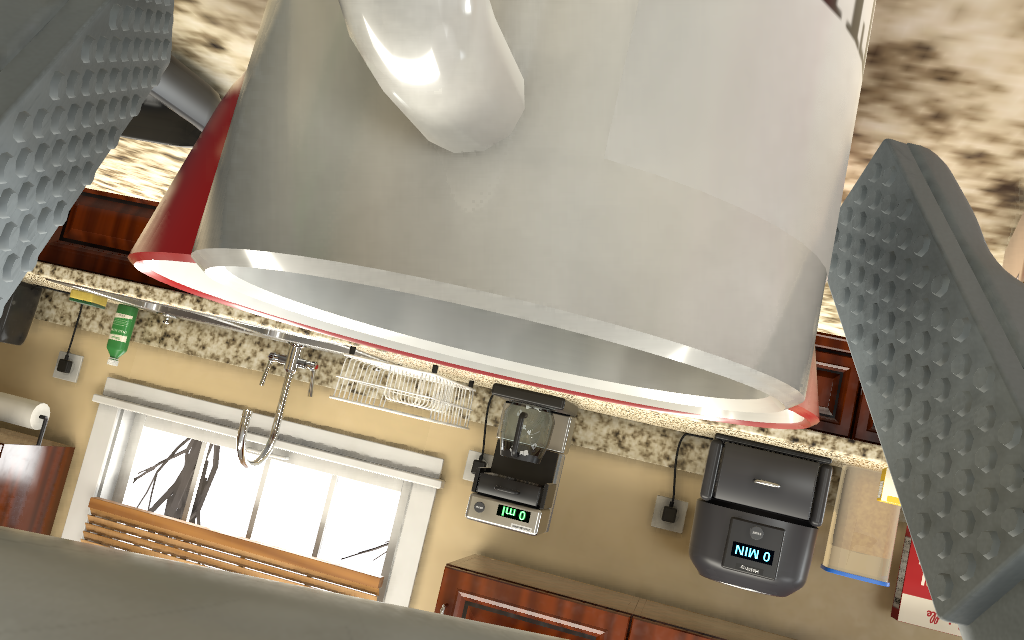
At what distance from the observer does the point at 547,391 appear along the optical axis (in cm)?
213.0

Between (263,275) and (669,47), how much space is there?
0.231 feet

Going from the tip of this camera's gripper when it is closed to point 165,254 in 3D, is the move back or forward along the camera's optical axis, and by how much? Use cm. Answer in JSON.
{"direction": "forward", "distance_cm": 7.5}

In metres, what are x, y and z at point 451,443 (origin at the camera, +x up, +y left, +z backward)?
(-0.347, 0.170, -2.675)

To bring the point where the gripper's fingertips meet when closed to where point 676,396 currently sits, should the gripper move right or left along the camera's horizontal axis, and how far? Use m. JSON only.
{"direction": "right", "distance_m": 0.023}

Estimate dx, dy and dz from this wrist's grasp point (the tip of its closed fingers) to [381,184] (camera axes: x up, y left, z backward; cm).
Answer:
(-2.0, 1.5, 5.2)

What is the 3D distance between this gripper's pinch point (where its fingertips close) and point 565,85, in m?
0.053

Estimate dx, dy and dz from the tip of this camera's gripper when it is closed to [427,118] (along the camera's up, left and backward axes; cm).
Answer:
(-1.6, 1.0, 6.3)

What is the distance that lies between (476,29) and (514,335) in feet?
0.314

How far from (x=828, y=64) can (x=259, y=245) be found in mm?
64

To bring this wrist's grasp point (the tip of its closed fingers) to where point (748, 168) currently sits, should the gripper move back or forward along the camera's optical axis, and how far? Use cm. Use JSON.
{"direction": "back", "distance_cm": 4.7}

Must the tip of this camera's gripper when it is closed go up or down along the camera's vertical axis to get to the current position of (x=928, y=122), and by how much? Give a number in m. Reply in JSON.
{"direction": "up", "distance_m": 0.023}

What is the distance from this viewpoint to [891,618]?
94.08 inches

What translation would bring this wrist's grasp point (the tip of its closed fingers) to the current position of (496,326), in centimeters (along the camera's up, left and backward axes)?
(-3.4, 0.6, -2.1)

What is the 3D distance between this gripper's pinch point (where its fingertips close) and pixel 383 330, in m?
0.045

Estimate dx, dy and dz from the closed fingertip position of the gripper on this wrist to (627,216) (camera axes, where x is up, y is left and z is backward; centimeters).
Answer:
(-2.3, -0.8, 5.2)

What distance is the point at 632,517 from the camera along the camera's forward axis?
8.362ft

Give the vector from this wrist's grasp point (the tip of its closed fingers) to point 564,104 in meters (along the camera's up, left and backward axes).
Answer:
(-0.012, -0.002, 0.052)

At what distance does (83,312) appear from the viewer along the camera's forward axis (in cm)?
294.0

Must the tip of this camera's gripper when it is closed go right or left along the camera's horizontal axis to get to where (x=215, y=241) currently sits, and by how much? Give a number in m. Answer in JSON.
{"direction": "left", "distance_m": 0.035}
